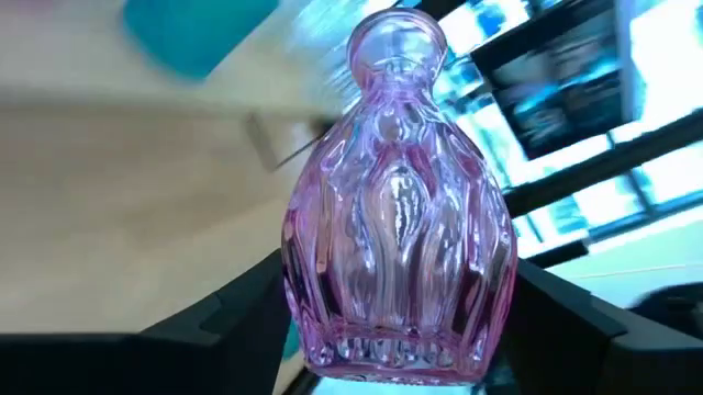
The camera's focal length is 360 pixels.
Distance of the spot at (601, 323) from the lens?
It's about 6.2 cm away.
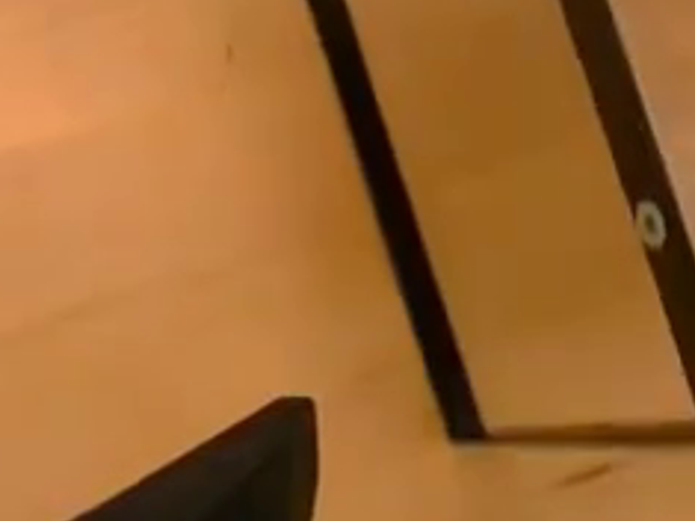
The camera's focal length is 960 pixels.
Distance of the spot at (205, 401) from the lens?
It's about 26.5 cm away.
